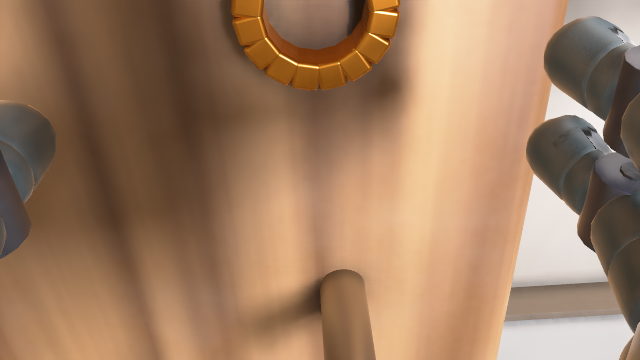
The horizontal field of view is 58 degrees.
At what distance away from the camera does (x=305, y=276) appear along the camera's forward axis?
251 mm

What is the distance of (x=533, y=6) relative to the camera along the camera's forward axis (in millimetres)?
187

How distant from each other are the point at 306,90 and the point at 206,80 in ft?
0.113

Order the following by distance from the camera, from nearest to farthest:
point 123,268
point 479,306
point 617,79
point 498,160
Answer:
point 617,79, point 498,160, point 123,268, point 479,306

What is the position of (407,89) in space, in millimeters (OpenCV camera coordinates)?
(31, -32, 202)

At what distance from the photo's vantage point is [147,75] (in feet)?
0.641

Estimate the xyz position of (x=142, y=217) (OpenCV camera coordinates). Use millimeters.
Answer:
(-71, 15, 229)

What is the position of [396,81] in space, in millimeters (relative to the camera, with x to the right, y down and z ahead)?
(27, -34, 200)

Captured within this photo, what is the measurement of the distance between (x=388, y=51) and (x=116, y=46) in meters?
0.090

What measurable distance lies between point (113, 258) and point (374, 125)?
4.83 inches

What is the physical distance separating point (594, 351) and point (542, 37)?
1.172m

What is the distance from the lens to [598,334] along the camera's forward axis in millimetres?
1216

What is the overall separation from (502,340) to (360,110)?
1.134 meters

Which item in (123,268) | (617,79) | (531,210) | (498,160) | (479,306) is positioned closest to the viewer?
(617,79)

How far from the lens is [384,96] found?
20.4cm

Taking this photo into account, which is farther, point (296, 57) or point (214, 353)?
point (214, 353)

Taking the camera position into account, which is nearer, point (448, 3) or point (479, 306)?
point (448, 3)

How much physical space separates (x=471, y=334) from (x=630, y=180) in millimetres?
185

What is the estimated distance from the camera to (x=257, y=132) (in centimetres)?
21.0

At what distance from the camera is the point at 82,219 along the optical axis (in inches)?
9.01

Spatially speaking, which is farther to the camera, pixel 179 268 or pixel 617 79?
pixel 179 268

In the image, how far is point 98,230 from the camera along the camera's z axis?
0.232 metres

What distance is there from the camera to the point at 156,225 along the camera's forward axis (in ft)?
0.761
